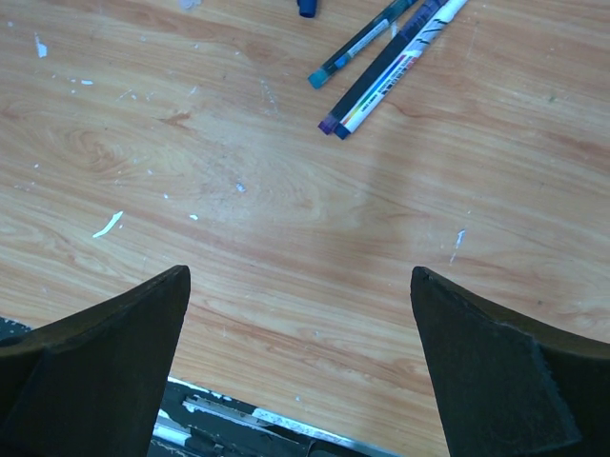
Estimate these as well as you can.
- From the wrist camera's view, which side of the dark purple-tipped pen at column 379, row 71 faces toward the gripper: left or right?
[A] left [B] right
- [A]
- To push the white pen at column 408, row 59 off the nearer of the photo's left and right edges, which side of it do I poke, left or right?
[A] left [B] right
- [A]
